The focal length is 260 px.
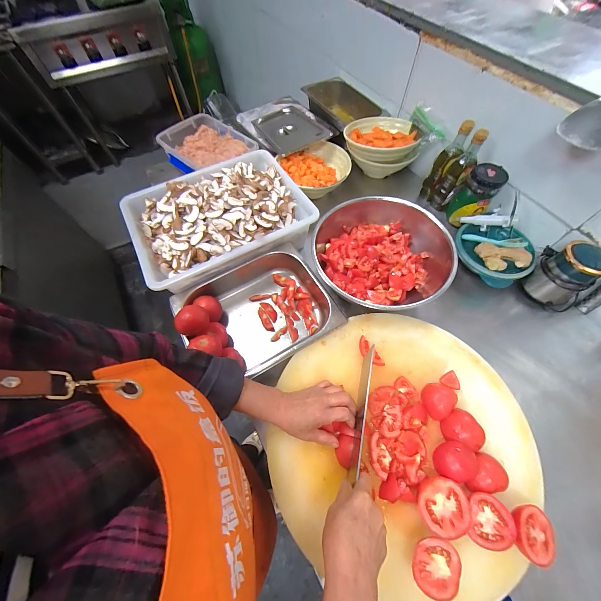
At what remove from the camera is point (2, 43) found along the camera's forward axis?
139.1 centimetres

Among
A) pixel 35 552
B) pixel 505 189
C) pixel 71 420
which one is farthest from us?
pixel 505 189

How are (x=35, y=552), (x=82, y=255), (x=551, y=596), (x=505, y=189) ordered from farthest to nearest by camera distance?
1. (x=82, y=255)
2. (x=505, y=189)
3. (x=551, y=596)
4. (x=35, y=552)

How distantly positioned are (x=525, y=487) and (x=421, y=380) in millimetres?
208

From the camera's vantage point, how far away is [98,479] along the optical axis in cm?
16.5

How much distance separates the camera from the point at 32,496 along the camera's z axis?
0.140 meters

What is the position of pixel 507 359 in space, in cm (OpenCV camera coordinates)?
(46.1, 13.2, 57.8)

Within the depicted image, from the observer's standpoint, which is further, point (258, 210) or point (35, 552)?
point (258, 210)

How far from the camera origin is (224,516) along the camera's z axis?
22.1 centimetres

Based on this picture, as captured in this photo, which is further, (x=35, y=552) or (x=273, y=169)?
(x=273, y=169)

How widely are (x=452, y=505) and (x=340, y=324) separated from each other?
333 mm

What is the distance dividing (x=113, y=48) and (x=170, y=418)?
2.388 metres

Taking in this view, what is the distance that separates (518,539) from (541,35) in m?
0.984

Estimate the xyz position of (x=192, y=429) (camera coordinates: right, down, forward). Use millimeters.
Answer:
(-100, 120, 240)

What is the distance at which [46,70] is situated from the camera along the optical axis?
158.5cm

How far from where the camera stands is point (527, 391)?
539 millimetres

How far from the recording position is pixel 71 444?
0.169 metres

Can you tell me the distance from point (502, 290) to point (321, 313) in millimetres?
490

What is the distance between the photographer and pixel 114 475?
0.571 ft

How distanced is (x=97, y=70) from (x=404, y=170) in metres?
2.065

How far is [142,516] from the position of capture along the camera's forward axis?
16.9 centimetres

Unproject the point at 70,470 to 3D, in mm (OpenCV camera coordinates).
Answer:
(-140, 103, 158)
